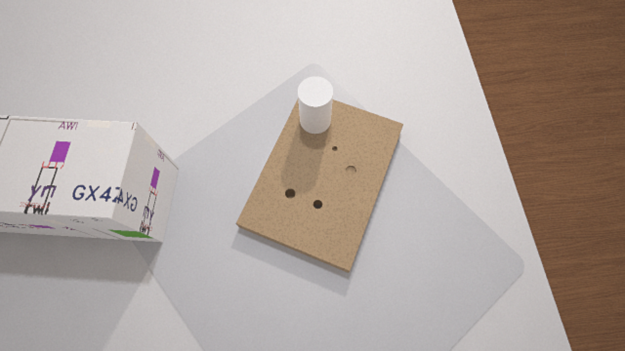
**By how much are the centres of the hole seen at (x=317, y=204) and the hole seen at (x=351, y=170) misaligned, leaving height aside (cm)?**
5.1

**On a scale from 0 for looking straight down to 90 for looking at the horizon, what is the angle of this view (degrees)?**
21

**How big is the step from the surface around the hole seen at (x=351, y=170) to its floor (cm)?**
0.3

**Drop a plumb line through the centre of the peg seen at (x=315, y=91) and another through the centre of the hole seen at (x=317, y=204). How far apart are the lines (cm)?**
9.8

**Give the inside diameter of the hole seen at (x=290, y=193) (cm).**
1.1

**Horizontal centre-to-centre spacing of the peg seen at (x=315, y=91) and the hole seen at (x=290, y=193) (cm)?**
9.0

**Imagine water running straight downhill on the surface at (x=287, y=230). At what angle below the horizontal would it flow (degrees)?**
0

